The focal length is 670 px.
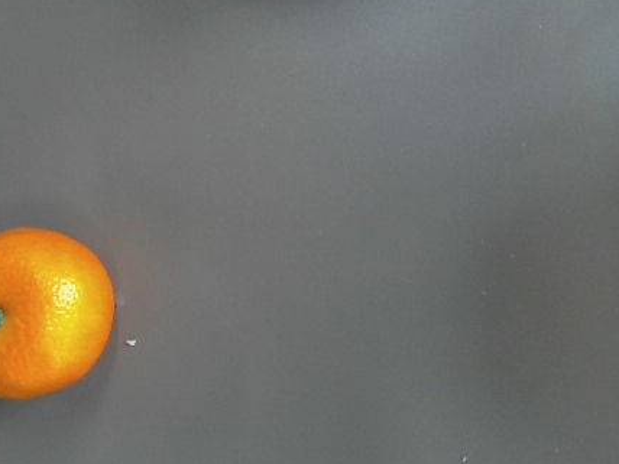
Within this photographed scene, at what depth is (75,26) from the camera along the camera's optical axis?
330mm

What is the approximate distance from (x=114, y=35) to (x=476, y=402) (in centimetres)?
24.7

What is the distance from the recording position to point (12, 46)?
33.1cm

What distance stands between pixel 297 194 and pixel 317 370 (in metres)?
0.083

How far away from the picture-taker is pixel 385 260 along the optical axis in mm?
315

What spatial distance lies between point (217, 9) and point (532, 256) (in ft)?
0.633

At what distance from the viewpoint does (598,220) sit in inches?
12.29

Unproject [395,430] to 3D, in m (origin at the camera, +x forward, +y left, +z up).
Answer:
(0.310, -0.039, -0.089)

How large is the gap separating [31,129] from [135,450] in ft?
0.537

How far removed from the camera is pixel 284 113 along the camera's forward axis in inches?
12.68

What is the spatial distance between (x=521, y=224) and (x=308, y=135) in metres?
0.108

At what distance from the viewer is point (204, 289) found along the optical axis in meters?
0.318

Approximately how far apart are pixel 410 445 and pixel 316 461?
0.043m

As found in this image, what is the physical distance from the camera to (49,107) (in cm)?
32.8

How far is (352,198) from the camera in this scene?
0.318m

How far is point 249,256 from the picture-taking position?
0.318 m

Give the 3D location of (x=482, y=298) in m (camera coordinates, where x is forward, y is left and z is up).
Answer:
(0.312, -0.079, -0.030)

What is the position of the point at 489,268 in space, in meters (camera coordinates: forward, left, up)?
(0.313, -0.083, -0.016)
